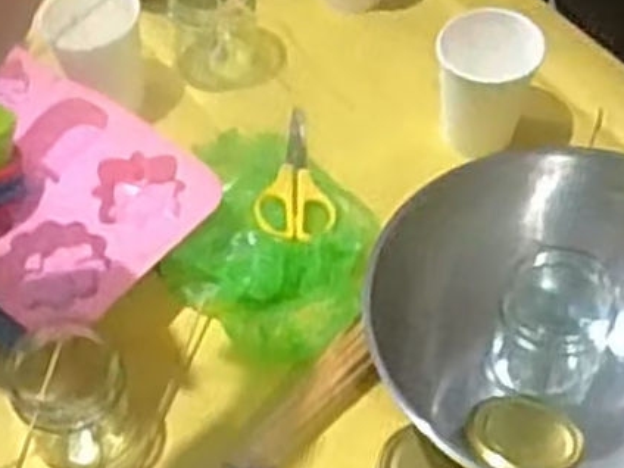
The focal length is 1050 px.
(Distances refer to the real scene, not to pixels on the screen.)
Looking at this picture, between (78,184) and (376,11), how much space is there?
296mm

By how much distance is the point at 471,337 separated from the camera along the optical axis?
652 millimetres

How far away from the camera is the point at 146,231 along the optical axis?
68.6cm

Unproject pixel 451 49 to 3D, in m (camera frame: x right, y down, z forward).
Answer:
(0.093, -0.124, 0.731)

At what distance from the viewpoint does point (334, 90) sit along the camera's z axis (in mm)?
829

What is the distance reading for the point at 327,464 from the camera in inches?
25.04

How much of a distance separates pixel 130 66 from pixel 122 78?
0.44 inches

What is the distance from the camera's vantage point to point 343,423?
0.64 m

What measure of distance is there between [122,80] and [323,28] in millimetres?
166

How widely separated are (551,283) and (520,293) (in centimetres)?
2.4

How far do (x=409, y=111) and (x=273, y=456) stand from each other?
30.7cm

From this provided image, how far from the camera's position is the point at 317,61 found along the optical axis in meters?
0.84

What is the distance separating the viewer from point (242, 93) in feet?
2.71

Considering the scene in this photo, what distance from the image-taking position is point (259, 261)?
26.99 inches

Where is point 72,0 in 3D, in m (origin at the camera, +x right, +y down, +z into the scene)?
(-0.170, -0.164, 0.752)

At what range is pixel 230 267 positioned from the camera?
0.69 metres

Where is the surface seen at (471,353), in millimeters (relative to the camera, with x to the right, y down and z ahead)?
(98, 75, 655)

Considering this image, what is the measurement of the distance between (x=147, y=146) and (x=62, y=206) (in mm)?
74
